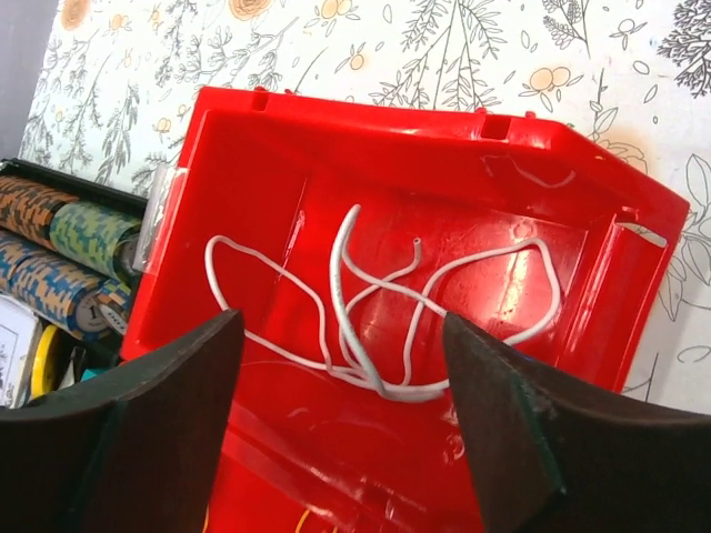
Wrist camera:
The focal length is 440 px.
Query: For the log: distance between the spot at pixel (703, 148) and the spot at pixel (523, 210)? Measure in cm. Leave out the unit.
Result: 6.8
Query: Please tell me the depth of the spot at pixel (599, 368) as seen from the camera. Measure in cm. Leave out the unit.
Result: 14.0
Query: depth check: the spot at pixel (523, 210) vs the spot at pixel (76, 512), which is farther
Result: spot at pixel (523, 210)
